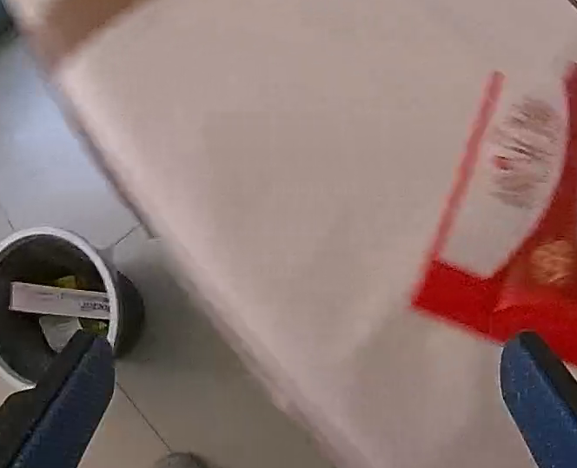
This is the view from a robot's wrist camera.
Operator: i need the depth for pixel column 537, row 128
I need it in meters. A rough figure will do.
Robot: The camera is 0.21 m from pixel column 537, row 128.
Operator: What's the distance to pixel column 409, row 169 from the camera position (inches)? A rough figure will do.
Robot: Approximately 8 in.
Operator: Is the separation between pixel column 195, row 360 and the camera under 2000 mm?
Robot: yes
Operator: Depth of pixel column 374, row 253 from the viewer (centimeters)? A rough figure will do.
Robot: Looks like 20 cm.
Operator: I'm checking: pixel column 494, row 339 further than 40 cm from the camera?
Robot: no
